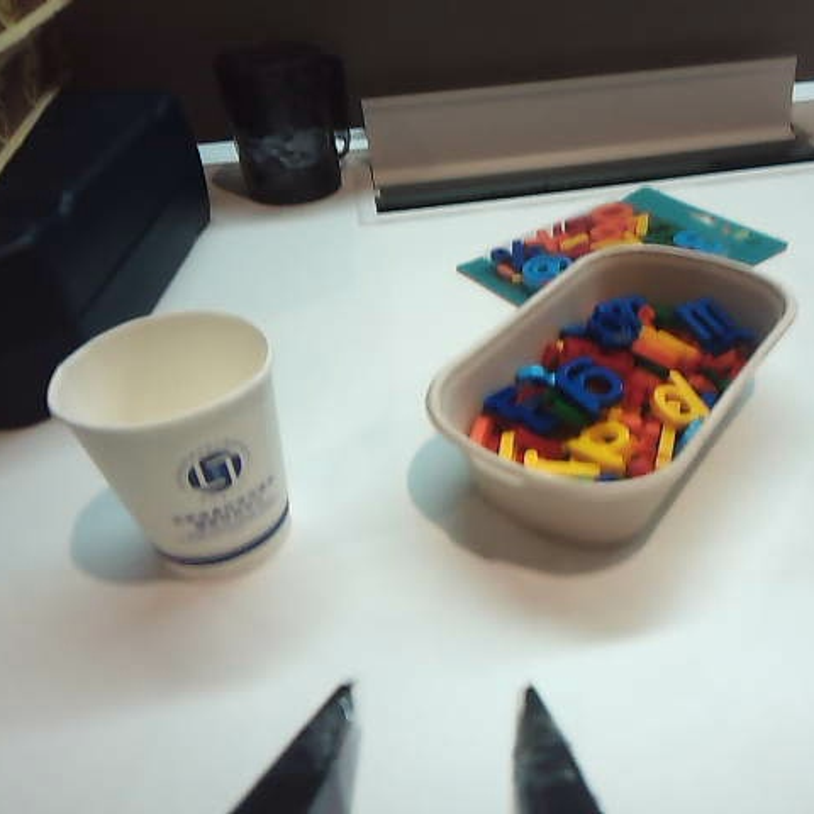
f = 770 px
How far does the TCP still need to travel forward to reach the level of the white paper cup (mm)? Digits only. 206
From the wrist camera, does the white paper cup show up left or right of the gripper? left
